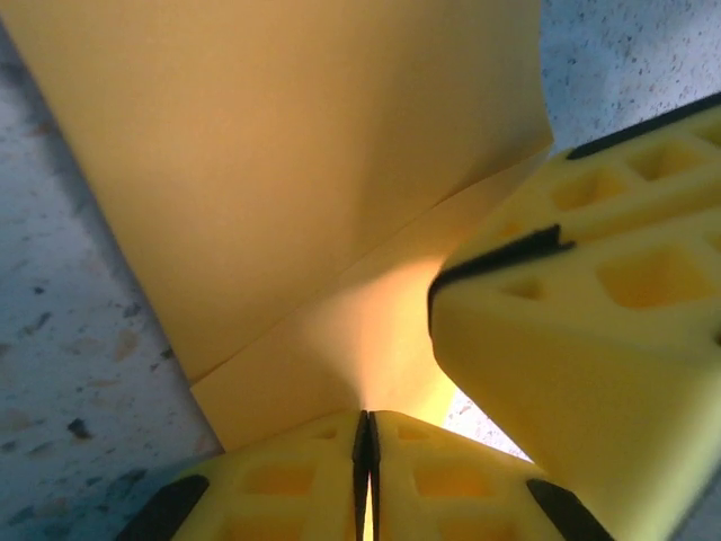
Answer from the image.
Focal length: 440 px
i need the depth for point x=251, y=477 6.7 centimetres
dist point x=437, y=240 to point x=515, y=517? 5.4 centimetres
farther from camera: point x=437, y=240 or point x=314, y=92? Point x=437, y=240
Which lies at the greater depth: point x=515, y=517 or point x=385, y=256? Point x=385, y=256
Estimate depth: point x=519, y=192. 8.0 centimetres
the depth at point x=384, y=166? 7.9 centimetres
I'm wondering how far point x=251, y=477 is from point x=519, y=192. 6.6 centimetres
